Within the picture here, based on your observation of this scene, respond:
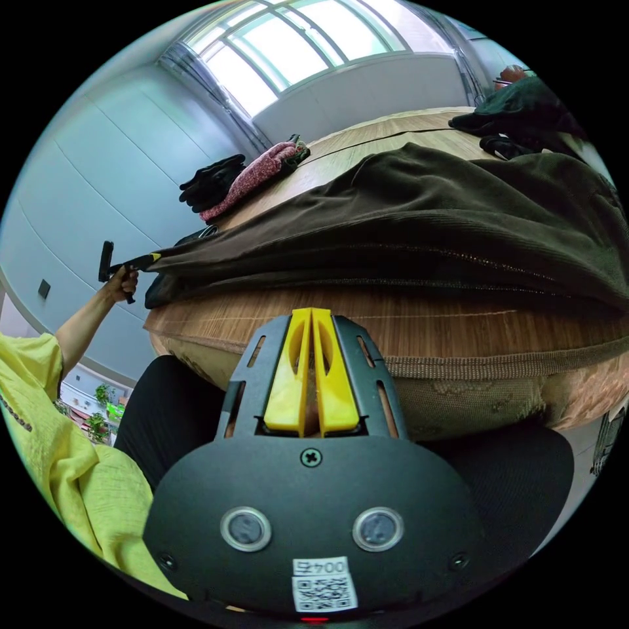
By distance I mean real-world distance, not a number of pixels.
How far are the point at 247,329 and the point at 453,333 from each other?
0.223 metres

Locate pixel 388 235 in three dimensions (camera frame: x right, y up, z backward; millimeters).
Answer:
(57, 67, -130)

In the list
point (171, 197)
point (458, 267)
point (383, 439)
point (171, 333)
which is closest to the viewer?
point (383, 439)

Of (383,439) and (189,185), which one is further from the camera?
(189,185)

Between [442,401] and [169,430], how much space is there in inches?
17.42

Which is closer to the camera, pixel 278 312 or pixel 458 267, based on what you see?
pixel 458 267

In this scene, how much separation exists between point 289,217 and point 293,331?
0.300 m

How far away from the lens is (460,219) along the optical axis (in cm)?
8.7

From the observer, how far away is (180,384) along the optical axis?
1.153 feet

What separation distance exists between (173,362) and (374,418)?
52.7cm

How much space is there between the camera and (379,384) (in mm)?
74

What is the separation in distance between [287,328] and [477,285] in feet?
0.445

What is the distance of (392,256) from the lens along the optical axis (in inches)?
5.37

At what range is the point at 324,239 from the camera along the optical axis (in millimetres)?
172

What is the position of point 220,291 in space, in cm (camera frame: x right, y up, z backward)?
(-17.8, 5.3, -30.9)

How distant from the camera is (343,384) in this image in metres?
0.073

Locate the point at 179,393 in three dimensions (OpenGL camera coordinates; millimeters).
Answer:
(-317, -169, -332)

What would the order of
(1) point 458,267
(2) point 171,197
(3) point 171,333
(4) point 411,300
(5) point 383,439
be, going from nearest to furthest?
1. (5) point 383,439
2. (1) point 458,267
3. (4) point 411,300
4. (3) point 171,333
5. (2) point 171,197

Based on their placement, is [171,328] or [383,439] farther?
[171,328]

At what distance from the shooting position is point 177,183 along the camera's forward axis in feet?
3.405

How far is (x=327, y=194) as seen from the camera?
0.291m

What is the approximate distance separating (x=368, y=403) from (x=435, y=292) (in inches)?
4.39

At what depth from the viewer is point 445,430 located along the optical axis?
4.48 inches
